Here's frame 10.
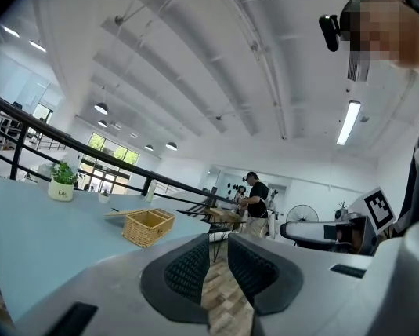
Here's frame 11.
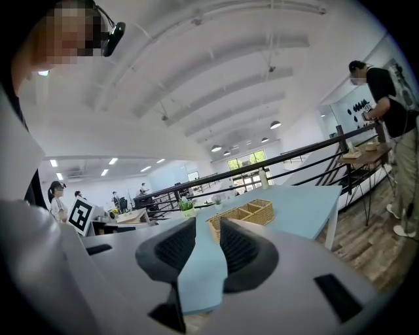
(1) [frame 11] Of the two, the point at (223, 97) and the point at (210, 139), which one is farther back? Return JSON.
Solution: {"value": "point at (210, 139)"}
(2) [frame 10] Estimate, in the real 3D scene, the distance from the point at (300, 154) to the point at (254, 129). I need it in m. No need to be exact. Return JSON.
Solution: {"value_m": 1.8}
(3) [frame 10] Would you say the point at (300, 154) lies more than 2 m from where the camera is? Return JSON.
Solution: {"value": true}
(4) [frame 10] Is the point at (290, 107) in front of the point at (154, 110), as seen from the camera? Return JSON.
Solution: {"value": true}
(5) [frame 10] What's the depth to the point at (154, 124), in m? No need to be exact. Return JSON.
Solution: {"value_m": 5.8}
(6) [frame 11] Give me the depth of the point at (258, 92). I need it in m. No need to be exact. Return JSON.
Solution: {"value_m": 3.2}
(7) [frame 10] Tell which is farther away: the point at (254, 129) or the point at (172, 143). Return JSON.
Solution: {"value": "point at (172, 143)"}
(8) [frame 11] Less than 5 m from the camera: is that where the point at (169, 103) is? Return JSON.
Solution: {"value": true}
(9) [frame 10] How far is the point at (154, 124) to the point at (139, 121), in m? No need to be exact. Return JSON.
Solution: {"value_m": 0.8}
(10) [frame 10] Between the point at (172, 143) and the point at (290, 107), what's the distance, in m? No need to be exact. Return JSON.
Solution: {"value_m": 4.5}
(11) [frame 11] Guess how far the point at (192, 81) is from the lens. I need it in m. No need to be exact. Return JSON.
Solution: {"value_m": 2.3}
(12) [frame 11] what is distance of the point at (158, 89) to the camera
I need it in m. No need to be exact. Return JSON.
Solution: {"value_m": 2.1}
